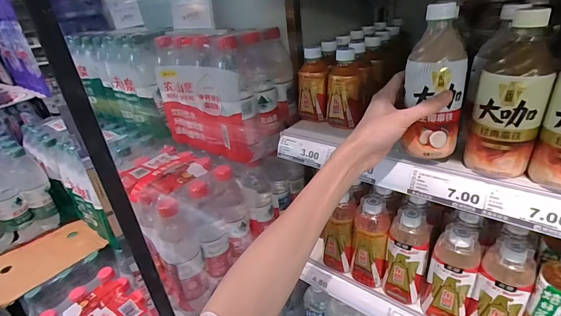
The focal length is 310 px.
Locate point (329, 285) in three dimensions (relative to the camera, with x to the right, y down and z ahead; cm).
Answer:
(10.1, 26.4, 64.5)

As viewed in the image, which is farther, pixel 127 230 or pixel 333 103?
pixel 333 103

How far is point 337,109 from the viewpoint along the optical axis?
0.543 metres

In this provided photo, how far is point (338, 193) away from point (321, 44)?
0.332m

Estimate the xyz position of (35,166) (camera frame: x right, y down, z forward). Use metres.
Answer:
(-0.633, 0.022, 0.807)

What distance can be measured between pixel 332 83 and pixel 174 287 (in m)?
0.453

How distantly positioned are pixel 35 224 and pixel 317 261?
702mm

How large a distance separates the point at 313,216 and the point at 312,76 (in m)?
0.296

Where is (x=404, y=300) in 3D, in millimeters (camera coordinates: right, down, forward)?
(223, 257, 562)

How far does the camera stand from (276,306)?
0.331m

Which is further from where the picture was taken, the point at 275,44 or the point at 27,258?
the point at 27,258

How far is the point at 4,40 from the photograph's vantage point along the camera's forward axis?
1.160 meters

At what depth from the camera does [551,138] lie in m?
0.335

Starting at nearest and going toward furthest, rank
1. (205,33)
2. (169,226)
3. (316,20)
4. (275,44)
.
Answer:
(169,226), (205,33), (275,44), (316,20)

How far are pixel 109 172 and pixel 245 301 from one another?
20.5 cm

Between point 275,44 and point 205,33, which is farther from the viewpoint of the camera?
point 275,44

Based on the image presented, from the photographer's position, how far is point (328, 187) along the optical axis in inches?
14.61

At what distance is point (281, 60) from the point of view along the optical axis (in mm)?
619

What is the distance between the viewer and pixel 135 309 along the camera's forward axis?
57.8 cm

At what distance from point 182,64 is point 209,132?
13.7cm

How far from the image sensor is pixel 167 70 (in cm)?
62.8

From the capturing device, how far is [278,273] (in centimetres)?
33.2

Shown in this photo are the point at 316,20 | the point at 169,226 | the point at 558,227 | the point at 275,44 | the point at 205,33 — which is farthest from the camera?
the point at 316,20
